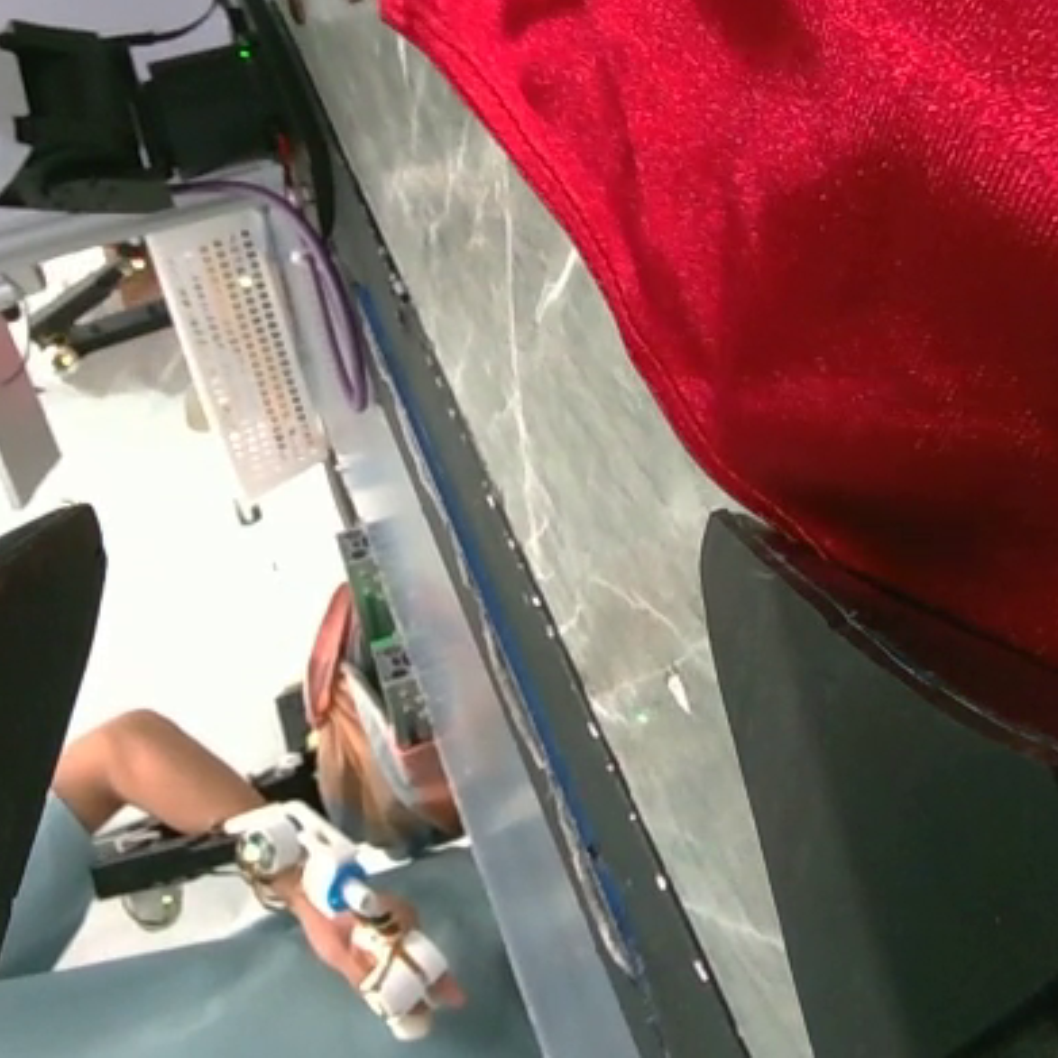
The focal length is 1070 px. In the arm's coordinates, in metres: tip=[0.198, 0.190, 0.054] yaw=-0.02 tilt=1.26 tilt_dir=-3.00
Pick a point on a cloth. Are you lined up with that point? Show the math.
Cloth: pixel (875, 63)
Going straight down, the gripper lands at: (678, 450)
Error right in the picture ≈ 0.003 m
Error up in the picture ≈ 0.075 m
Picture right, in the arm's axes = (cos(yaw), sin(yaw)) = (cos(-0.02), sin(-0.02)) = (1.000, -0.020)
Picture up, in the arm's axes = (-sin(yaw), cos(yaw)) = (0.020, 1.000)
Move = error right × picture right + error up × picture up = 0.003 × (1.000, -0.020) + 0.075 × (0.020, 1.000) = (0.005, 0.075) m
Goal = tip + move = (0.198, 0.190) + (0.005, 0.075) = (0.203, 0.265) m
Length of the move = √(0.005² + 0.075²) = 0.075 m
Lined up (within 0.02 m)? 0.075 ≥ 0.02, so no
